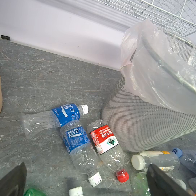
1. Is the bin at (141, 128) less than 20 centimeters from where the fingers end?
Nope.
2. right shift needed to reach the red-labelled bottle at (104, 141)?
Yep.
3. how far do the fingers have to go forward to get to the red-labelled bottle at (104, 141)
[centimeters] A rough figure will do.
20 centimeters.
